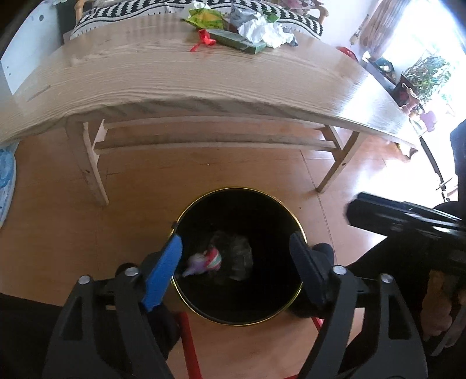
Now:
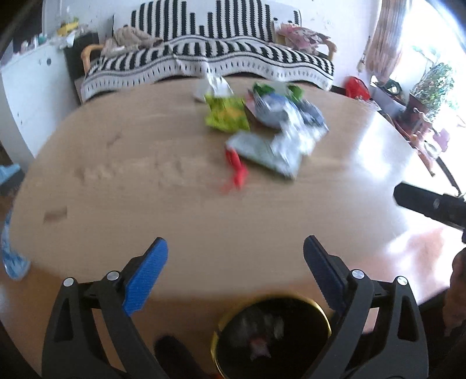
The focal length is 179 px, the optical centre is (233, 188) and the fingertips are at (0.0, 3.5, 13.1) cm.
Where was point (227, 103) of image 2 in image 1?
[206, 10]
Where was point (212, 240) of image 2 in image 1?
[174, 69]
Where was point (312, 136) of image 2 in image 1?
[279, 37]
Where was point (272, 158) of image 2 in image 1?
[238, 39]
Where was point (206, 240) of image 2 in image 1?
[169, 69]
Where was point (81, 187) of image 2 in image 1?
[67, 68]
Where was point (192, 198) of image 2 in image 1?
[163, 53]
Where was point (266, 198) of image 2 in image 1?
[229, 57]
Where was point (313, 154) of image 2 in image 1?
[278, 49]
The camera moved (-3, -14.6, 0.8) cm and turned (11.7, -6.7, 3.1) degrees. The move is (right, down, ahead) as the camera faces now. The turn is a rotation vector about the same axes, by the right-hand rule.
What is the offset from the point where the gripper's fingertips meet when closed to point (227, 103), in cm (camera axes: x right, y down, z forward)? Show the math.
Same point in image 1: (206, 10)
Lens distortion: too large to triangulate
Estimated depth ≈ 26.8 cm
Right of the camera ≈ -1.0 cm
Down from the camera ≈ -14.0 cm
Offset = (right, down, depth) - fingertips = (-1.0, -14.0, 26.8) - (0.0, 3.5, 13.1) = (-1.0, -17.5, 13.7) cm
Is that point where the fingertips would close? no
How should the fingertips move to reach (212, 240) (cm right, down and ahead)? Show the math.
Same point in image 1: (174, 69)
Lens distortion: too large to triangulate
Estimated depth ≈ 18.0 cm
Right of the camera ≈ -2.2 cm
Down from the camera ≈ 5.4 cm
Offset = (right, down, depth) - fingertips = (-2.2, 5.4, 18.0) - (0.0, 3.5, 13.1) = (-2.2, 1.9, 4.9) cm
Is that point where the fingertips would close? no
